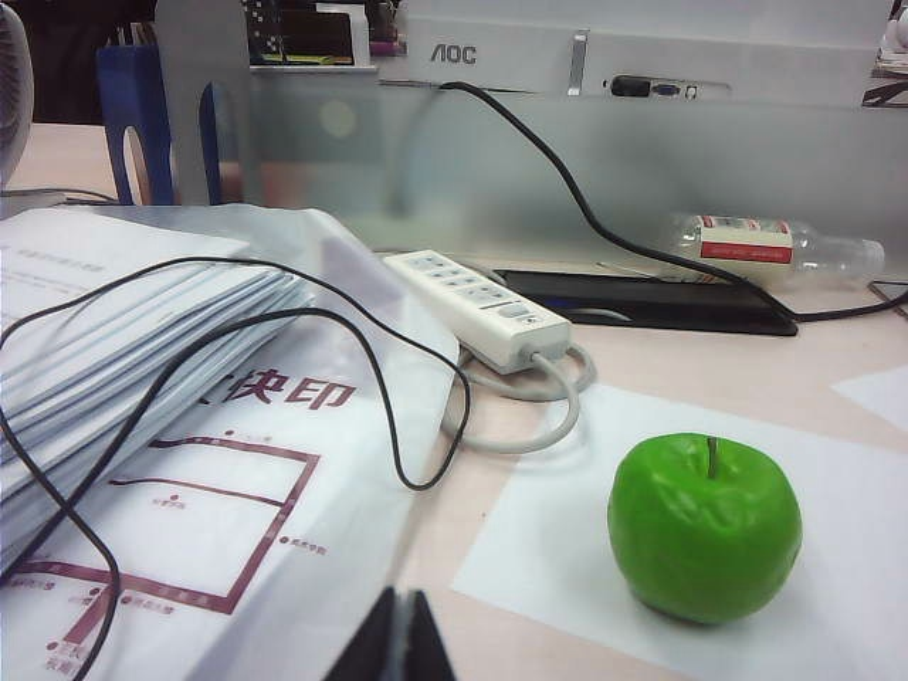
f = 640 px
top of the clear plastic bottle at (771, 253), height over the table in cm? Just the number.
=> 6.0
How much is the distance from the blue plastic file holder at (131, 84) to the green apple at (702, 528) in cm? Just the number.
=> 53.6
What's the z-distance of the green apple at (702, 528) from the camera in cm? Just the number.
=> 25.1
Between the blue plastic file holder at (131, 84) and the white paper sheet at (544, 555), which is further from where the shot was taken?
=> blue plastic file holder
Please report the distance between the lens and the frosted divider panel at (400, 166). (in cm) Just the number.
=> 64.8
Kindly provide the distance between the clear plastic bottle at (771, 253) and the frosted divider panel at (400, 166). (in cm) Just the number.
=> 36.2
